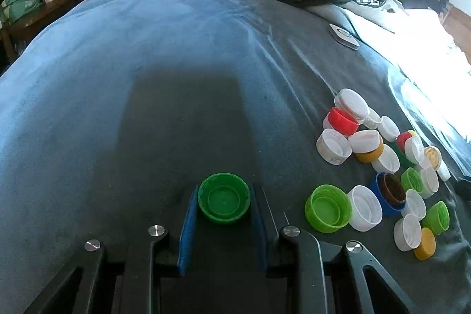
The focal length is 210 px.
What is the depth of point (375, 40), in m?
0.425
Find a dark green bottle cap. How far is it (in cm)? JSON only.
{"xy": [224, 202], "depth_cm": 11.4}
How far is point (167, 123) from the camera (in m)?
0.148
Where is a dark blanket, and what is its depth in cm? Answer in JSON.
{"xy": [150, 117], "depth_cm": 14.9}
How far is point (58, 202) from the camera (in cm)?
9.5
